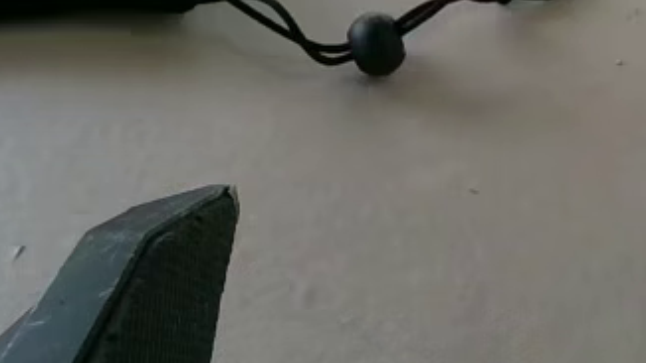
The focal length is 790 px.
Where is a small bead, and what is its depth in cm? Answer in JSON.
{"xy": [379, 50], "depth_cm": 17.9}
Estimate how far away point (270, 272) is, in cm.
14.6
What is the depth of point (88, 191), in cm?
15.3
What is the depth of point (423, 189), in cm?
16.3
